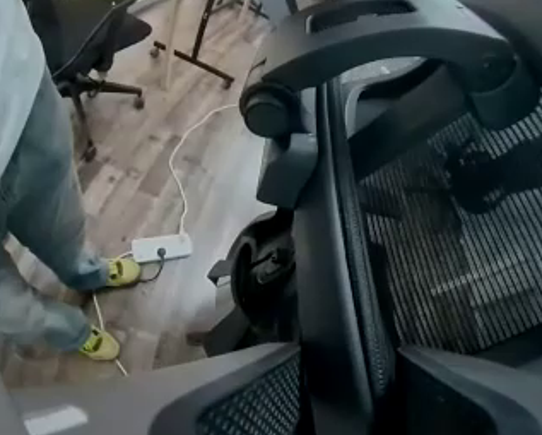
Please tell me the depth of the point at (197,112) as seen from the camera. Reply in plain English. Roughly 170 cm.
Let me know the depth of the point at (236,129). Reply in plain English. The depth is 176 cm.
From the camera's point of view, how much farther is the point at (139,79) than the point at (200,353)? Reply in plain English. Approximately 56 cm.
